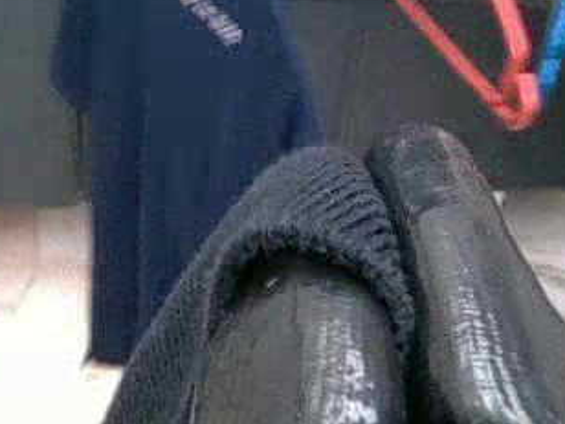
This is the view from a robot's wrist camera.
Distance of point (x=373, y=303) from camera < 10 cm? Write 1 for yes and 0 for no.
1
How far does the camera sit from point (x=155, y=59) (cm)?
58.0 cm.
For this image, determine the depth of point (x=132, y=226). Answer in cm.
70.3 cm.
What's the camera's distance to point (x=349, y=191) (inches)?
2.8 in.
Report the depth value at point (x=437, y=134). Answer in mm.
90 mm.
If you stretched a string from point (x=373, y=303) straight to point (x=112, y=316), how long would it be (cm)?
74.8 cm.
